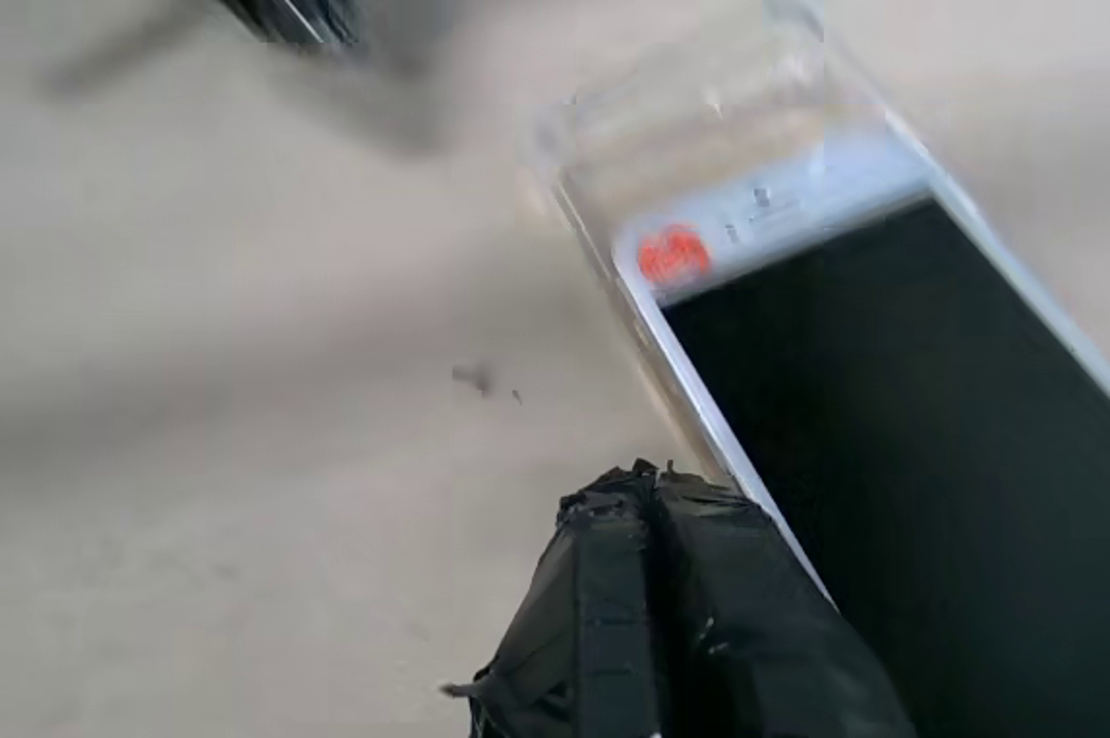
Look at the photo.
Q1. Teleop here, how wide is the red sticker so I can set the jaws, in centimeters? Roughly is fine.
A1. From the image, the width of the red sticker is estimated at 1 centimetre.

Q2. Say the depth of the red sticker. Measure in centimeters. Roughly is fine.
A2. In camera coordinates, the red sticker has a depth of 13 centimetres.

